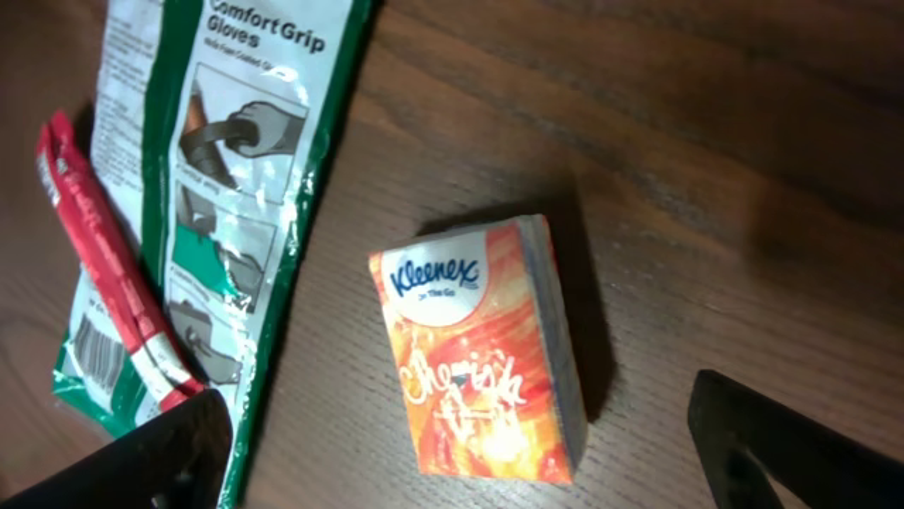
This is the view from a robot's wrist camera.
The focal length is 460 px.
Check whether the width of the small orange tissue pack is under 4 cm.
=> No
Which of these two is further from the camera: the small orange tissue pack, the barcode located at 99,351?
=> The barcode
